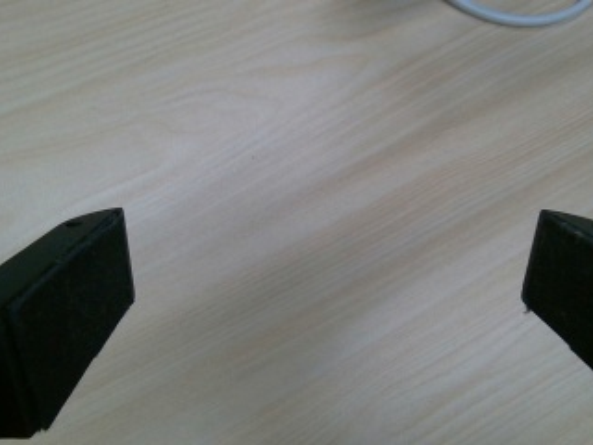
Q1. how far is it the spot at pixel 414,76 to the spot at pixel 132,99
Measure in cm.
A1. I get 15.2 cm.

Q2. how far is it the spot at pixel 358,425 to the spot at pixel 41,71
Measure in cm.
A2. I get 23.2 cm.

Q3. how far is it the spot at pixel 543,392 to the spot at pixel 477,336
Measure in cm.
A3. I get 3.9 cm.

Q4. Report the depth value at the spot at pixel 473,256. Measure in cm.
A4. Its depth is about 19.8 cm.

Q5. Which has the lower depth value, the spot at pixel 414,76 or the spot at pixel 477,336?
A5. The spot at pixel 477,336 is nearer.

